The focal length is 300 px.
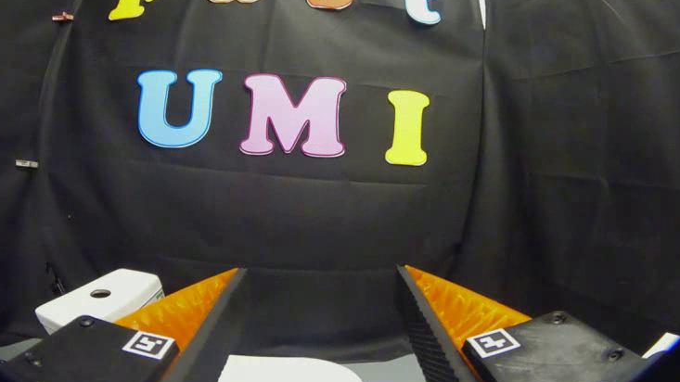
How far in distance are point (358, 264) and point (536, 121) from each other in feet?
2.82

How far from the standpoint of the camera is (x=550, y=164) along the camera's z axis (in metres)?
0.82

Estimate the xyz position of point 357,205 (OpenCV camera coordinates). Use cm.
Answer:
(6.1, 5.9, 106.0)

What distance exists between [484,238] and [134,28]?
169.8 centimetres

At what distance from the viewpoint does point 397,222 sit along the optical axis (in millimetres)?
1103

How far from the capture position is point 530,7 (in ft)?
2.58

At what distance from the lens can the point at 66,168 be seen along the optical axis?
33.02 inches

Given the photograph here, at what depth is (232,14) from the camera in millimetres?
907

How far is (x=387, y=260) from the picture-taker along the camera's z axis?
3.657 ft

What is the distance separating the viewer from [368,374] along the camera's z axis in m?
1.06

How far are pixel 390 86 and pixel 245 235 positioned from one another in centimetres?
79.8

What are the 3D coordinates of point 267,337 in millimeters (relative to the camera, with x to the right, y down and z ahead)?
(-277, 694, 1073)

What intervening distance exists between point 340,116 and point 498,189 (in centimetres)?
67.4

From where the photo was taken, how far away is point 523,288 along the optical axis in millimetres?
880

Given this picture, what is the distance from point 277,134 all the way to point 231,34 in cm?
47.6

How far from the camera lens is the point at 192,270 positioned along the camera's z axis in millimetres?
986

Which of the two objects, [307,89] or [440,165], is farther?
[440,165]

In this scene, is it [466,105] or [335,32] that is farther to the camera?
[466,105]

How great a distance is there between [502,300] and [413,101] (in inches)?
36.99

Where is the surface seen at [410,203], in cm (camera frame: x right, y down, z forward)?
(26.0, 5.8, 110.6)
